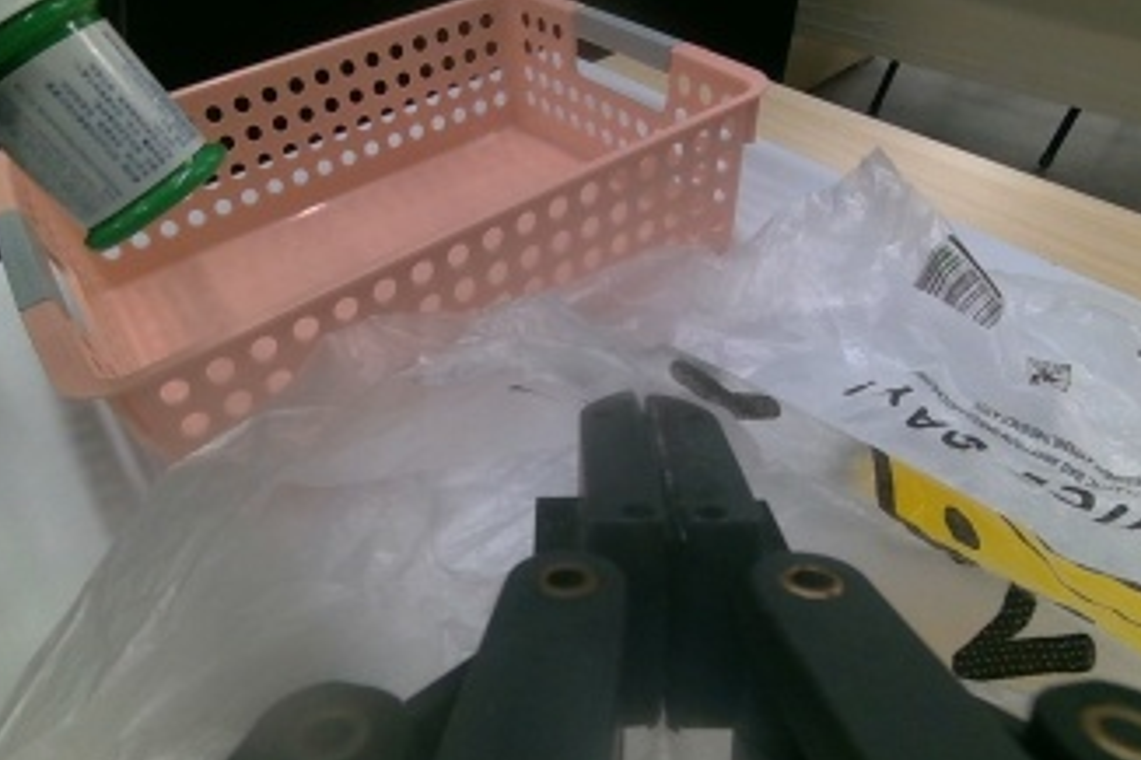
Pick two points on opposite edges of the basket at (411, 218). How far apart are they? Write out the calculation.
Real size ≈ 29.6 cm
Opposite edges: (27, 323), (760, 74)
Apparent size = √((760 − 27)² + (323 − 74)²) = 774 px
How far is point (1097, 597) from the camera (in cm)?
21.3
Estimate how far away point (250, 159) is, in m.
0.410
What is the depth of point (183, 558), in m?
0.267
